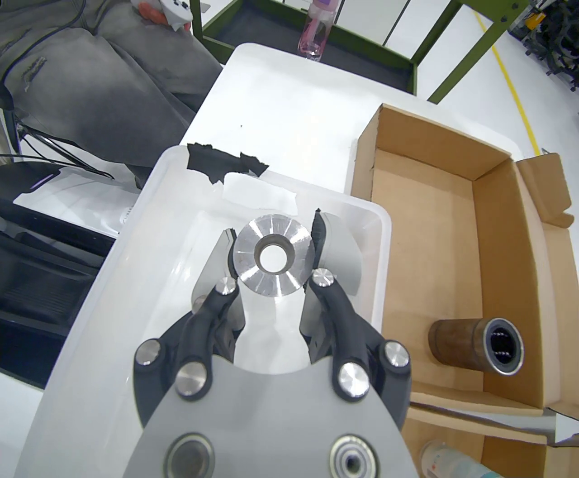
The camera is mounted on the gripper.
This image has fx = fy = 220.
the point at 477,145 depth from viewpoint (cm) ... 28
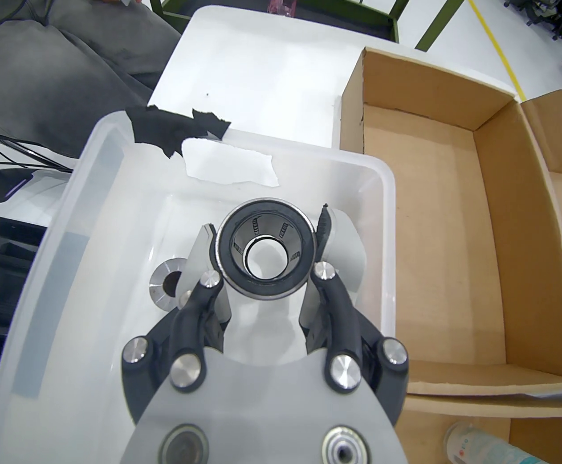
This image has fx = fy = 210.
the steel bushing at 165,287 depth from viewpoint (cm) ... 15
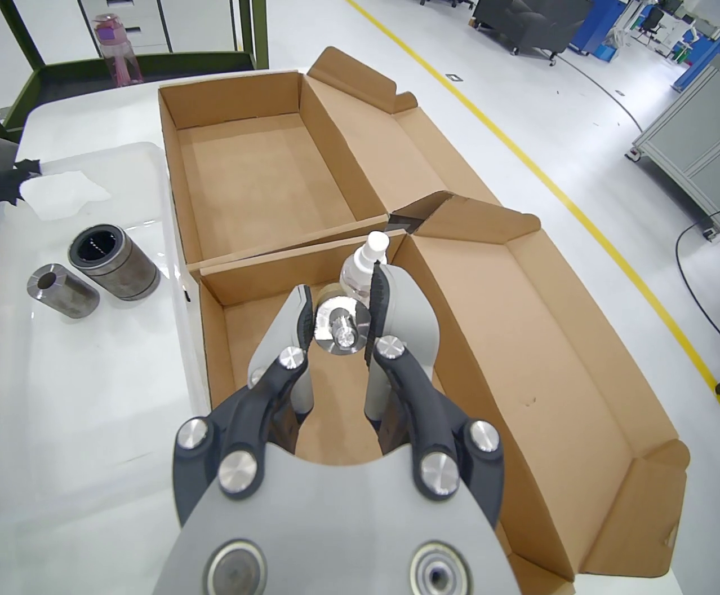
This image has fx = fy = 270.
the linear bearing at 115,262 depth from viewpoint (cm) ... 23
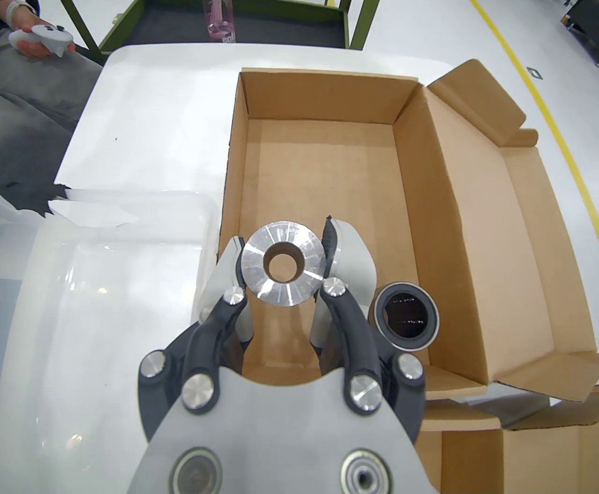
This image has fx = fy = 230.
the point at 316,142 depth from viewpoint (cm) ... 30
